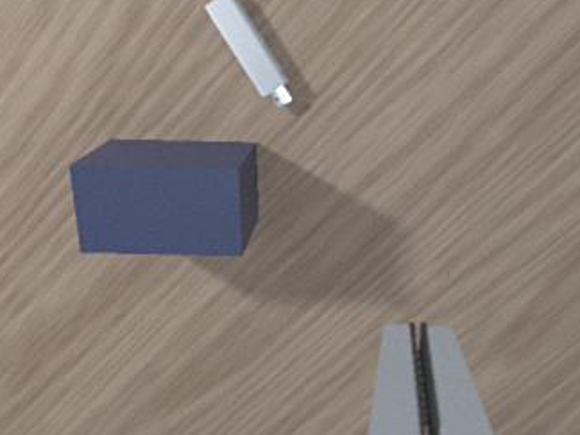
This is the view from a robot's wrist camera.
Between the plug at x=249, y=47 and the block at x=167, y=197, what's the distance? Report lengths in centimetres.
6.6 centimeters.
Estimate depth: the plug at x=249, y=47. Report lengths in centimetres.
23.3 centimeters.
Judge whether the block at x=167, y=197 lies more than 41 centimeters away from the camera. Yes or no?
No.
How far into the scene is the surface at x=543, y=226, counting from the camera? Report lengths in centimetres.
25.4 centimeters.
how far is it the surface at x=172, y=178 to the surface at x=196, y=283
Report lengths in centimetres.
7.5 centimeters.
What is the depth value of the surface at x=342, y=51? Report lengths in centimetres.
23.6 centimeters.
camera to the surface at x=196, y=283 distance pls
Report lengths in centimetres.
28.6 centimeters.
How far from the camera would you say the surface at x=339, y=4 is? Report lengths in centimetres.
22.9 centimeters.
